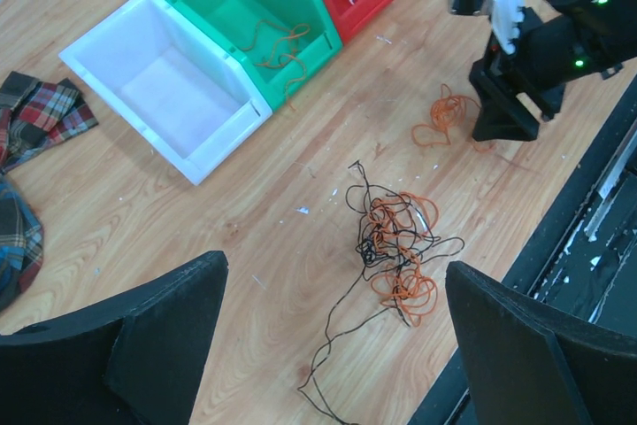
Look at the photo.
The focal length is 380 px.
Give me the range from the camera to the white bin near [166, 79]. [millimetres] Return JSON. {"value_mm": 467}
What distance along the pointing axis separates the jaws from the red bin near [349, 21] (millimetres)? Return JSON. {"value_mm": 389}
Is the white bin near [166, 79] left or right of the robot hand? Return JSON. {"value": "left"}
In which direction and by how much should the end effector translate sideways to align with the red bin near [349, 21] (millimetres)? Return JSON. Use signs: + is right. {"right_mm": 9}
